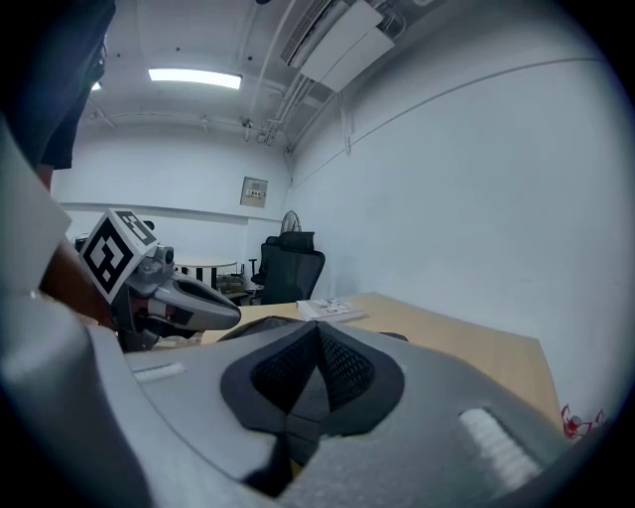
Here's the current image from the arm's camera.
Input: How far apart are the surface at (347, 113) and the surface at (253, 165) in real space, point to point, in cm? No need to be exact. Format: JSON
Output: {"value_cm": 182}
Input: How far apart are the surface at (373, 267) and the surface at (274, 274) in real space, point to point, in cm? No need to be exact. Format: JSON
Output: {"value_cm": 76}
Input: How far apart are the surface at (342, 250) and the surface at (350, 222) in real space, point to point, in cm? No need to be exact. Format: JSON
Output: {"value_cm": 26}
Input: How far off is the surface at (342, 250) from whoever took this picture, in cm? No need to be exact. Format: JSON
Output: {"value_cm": 135}
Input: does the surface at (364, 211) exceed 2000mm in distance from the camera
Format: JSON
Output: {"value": false}
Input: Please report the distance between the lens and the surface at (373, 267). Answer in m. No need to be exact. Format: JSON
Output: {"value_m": 1.04}
